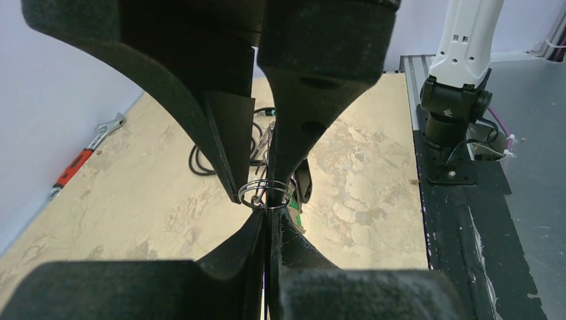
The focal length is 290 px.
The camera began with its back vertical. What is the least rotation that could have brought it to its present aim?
46°

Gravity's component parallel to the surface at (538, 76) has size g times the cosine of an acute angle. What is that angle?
90°

